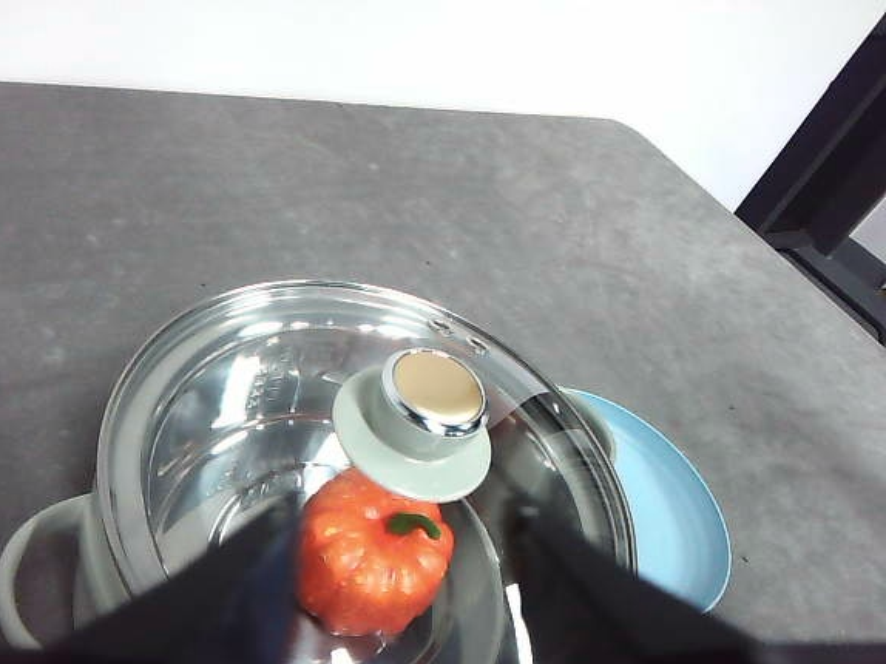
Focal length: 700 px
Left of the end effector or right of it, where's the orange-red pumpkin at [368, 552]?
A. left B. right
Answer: A. left
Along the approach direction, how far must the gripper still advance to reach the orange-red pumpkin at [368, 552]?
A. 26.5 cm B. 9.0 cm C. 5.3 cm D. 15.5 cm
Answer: D. 15.5 cm
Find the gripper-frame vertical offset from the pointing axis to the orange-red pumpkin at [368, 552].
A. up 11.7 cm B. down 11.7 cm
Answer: B. down 11.7 cm
